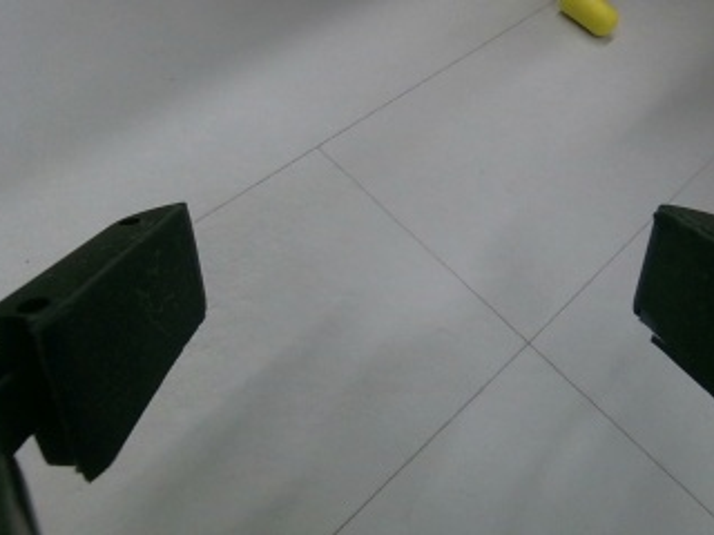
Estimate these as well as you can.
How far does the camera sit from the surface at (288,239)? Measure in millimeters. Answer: I'd estimate 143 mm.
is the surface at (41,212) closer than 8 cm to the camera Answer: No.
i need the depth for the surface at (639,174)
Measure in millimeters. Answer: The depth is 155 mm.
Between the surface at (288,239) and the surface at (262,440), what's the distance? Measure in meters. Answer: Just about 0.056 m.
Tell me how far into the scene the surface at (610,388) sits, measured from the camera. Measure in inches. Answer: Roughly 4.7 in from the viewpoint.
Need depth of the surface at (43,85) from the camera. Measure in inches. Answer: It's roughly 6.9 in from the lens.
